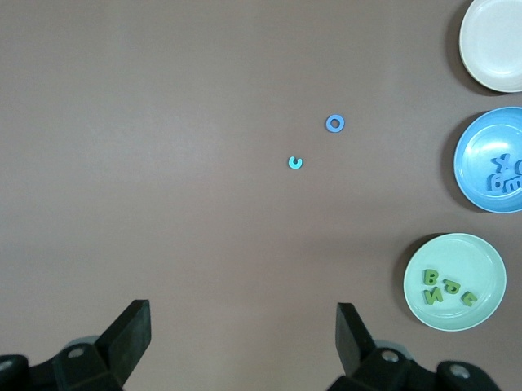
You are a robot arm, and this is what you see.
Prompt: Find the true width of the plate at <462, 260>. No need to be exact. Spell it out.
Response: two hundred millimetres

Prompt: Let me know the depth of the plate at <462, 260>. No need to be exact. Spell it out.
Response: six hundred twenty-four millimetres

